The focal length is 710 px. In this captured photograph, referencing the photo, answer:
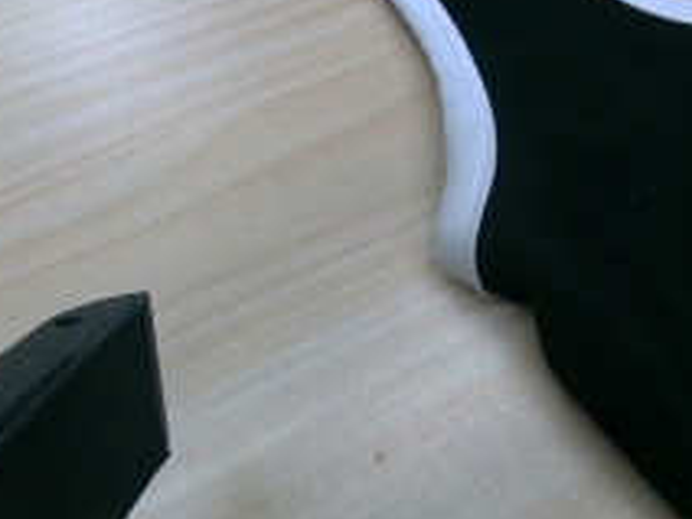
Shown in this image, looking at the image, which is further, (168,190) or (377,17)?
(377,17)

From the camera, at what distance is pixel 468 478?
125 millimetres

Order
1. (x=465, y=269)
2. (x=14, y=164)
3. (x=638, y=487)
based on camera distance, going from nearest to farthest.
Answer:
(x=638, y=487), (x=465, y=269), (x=14, y=164)

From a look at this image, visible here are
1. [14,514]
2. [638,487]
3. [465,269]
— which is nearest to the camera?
[14,514]

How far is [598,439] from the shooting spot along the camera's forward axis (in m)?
0.127

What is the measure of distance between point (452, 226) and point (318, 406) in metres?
0.046

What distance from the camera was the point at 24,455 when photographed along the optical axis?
0.224ft

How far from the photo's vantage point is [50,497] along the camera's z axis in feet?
0.238

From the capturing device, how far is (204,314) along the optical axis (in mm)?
145

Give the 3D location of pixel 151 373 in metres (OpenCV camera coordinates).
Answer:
(-0.024, 0.014, 0.092)

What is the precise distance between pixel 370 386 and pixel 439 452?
0.059 feet

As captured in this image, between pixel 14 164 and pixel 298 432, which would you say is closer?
pixel 298 432

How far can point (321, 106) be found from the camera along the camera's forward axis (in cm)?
17.2

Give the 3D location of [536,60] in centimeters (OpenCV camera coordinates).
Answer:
(4.7, -4.9, 16.9)

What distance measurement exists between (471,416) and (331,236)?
0.159 ft

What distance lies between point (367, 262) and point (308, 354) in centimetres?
2.3

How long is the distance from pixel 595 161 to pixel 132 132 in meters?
0.106

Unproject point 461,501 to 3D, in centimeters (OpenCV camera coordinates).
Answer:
(2.1, 4.3, 12.3)

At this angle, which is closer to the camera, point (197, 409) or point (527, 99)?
point (197, 409)

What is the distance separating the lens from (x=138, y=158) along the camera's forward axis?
166 millimetres

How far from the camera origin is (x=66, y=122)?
172 millimetres

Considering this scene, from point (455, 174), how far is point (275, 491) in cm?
7.5

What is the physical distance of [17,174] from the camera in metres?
0.165
